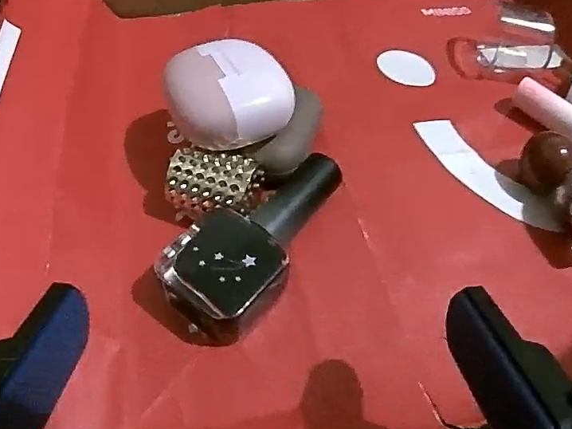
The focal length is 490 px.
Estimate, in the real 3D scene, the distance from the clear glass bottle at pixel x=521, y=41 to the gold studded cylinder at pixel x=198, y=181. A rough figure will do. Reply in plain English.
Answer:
In the real scene, the clear glass bottle at pixel x=521, y=41 and the gold studded cylinder at pixel x=198, y=181 are separated by 227 millimeters, point to point.
